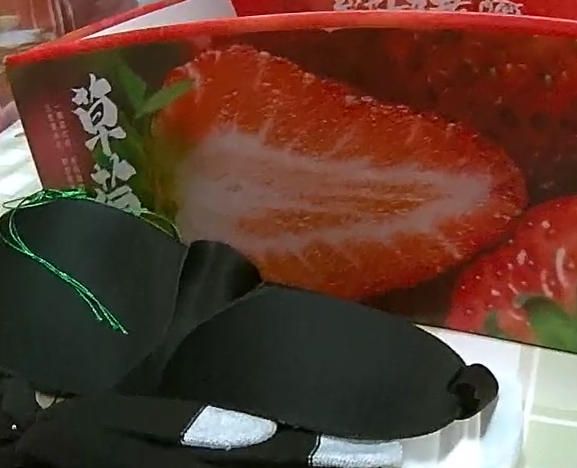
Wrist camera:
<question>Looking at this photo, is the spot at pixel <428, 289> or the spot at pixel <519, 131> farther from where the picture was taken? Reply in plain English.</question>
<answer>From the camera's viewpoint, the farther of the spot at pixel <428, 289> and the spot at pixel <519, 131> is the spot at pixel <428, 289>.</answer>
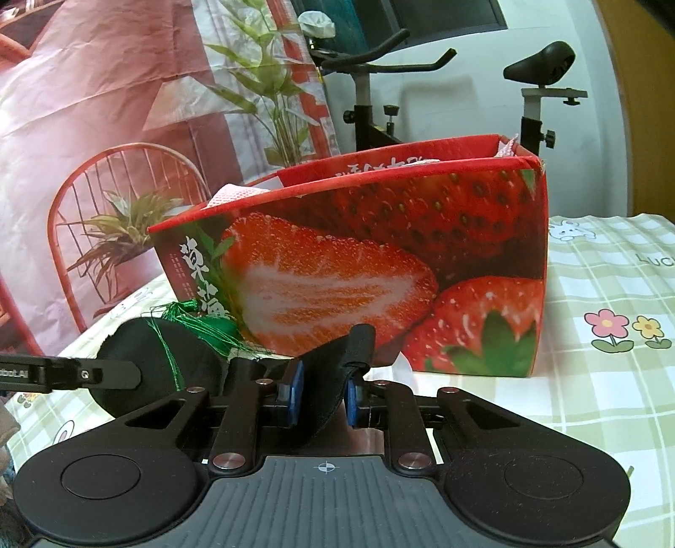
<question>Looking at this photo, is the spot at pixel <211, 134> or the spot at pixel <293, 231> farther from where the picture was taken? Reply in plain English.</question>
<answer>From the camera's viewpoint, the farther of the spot at pixel <211, 134> and the spot at pixel <293, 231> is the spot at pixel <211, 134>.</answer>
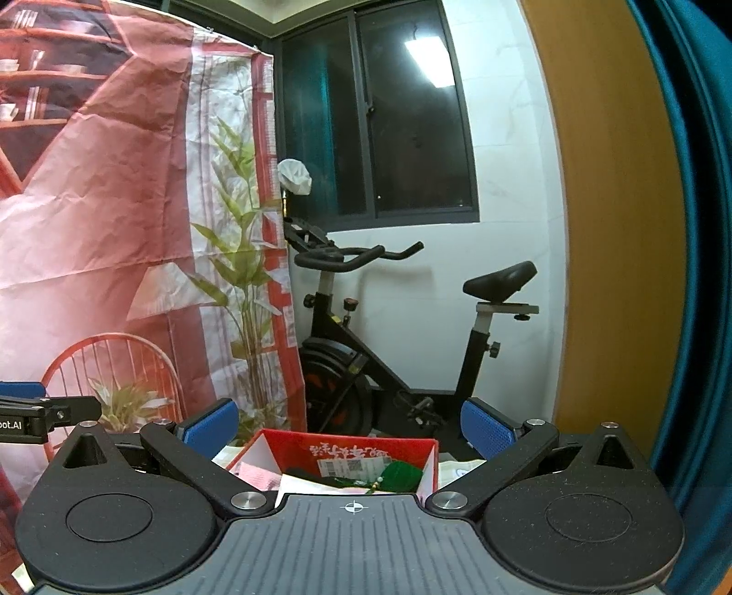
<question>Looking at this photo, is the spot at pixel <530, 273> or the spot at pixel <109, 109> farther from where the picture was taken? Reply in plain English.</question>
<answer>From the camera's viewpoint, the farther of the spot at pixel <530, 273> and the spot at pixel <109, 109> is the spot at pixel <530, 273>.</answer>
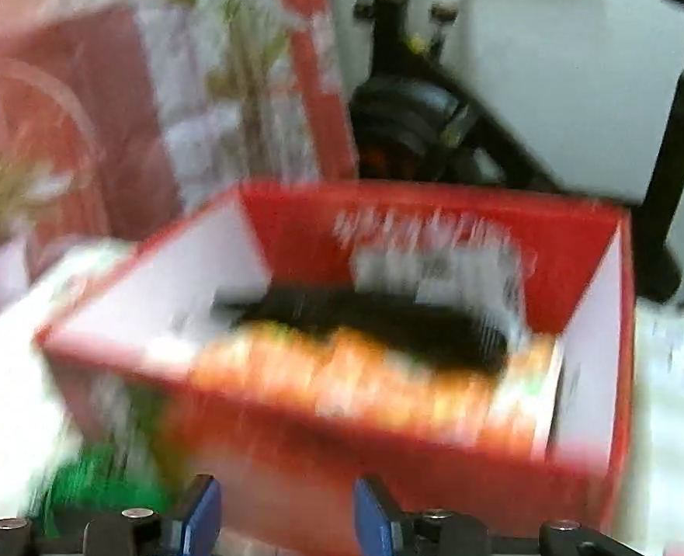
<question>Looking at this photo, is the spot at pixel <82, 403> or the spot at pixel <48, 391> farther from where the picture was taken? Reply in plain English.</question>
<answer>From the camera's viewpoint, the farther of the spot at pixel <82, 403> and the spot at pixel <48, 391> is the spot at pixel <48, 391>.</answer>
